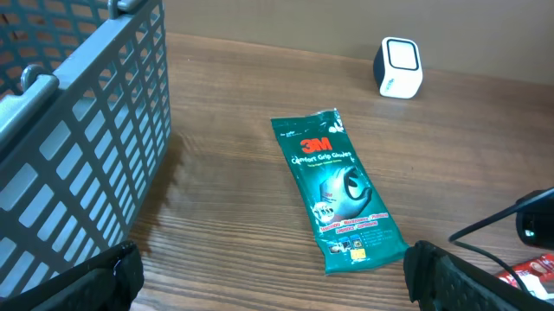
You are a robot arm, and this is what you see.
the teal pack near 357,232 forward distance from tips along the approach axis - 24 cm
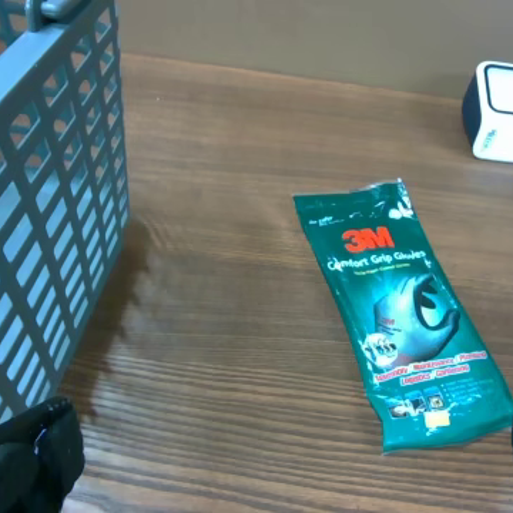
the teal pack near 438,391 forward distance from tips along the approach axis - 23 cm
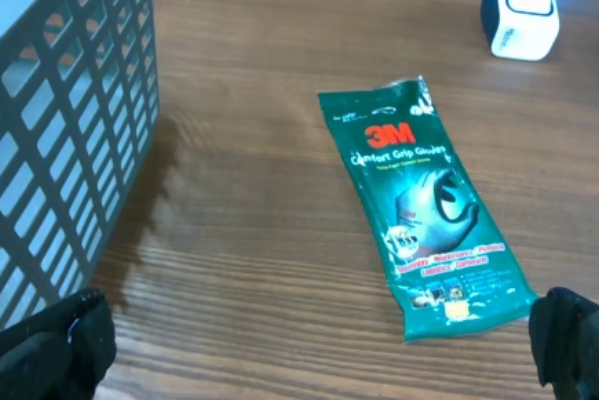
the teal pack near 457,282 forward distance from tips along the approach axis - 23 cm
